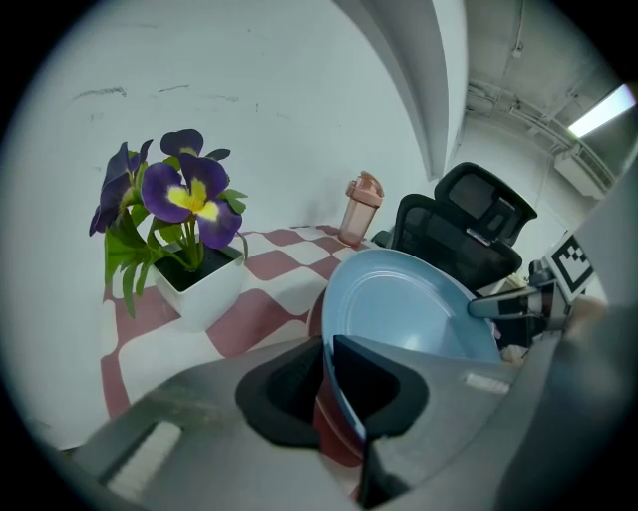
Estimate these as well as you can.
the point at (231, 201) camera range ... 78 millimetres.
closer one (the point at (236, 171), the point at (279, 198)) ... The point at (236, 171).
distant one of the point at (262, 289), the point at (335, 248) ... The point at (335, 248).
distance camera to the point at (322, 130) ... 286 millimetres.
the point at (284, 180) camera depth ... 297 millimetres.
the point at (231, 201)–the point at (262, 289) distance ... 130 millimetres.
